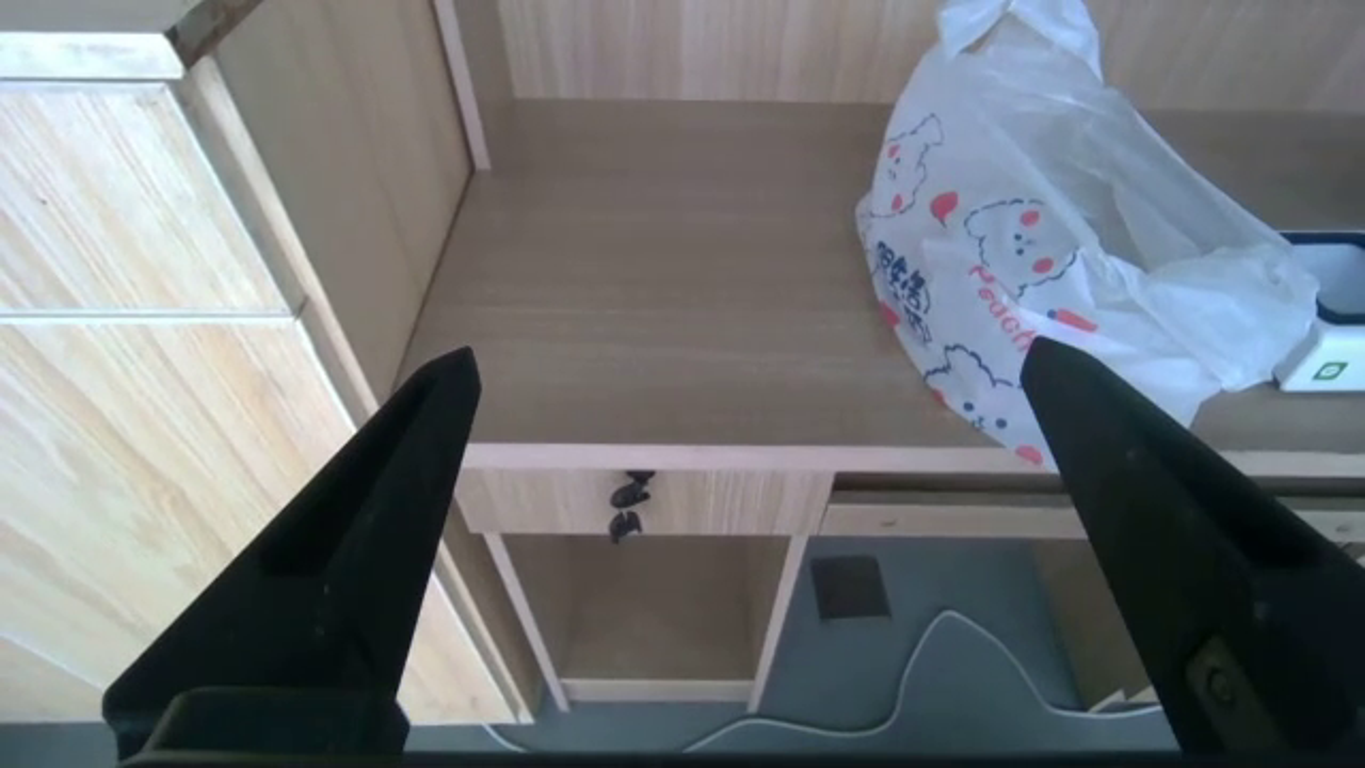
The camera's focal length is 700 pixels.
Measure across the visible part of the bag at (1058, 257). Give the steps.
Real span ≈ 30.6 cm
Edges: (911, 82), (1192, 416)
Span in pixels = √((1192 - 911)² + (416 - 82)²) = 436 px
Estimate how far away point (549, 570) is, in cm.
82.3
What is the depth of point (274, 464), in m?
0.486
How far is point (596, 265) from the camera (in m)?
0.565
